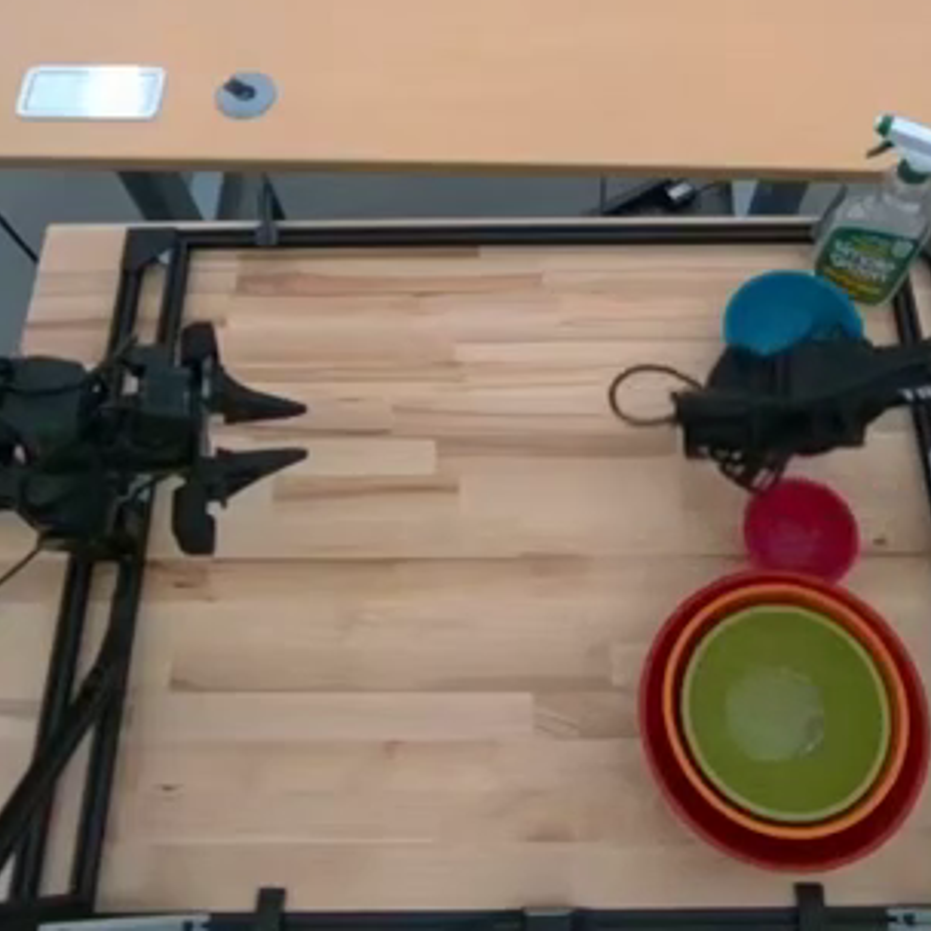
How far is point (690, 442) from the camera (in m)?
0.834
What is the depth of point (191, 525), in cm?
71.8
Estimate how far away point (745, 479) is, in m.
0.936
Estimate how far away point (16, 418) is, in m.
0.664
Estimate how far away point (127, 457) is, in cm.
75.1
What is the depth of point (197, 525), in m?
0.719
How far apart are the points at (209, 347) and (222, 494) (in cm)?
12.2
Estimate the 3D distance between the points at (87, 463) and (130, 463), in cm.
3.1
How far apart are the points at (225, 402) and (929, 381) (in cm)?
54.8
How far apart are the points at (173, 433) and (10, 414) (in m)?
0.109
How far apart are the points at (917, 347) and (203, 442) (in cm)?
55.6
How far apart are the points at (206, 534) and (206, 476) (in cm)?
4.7
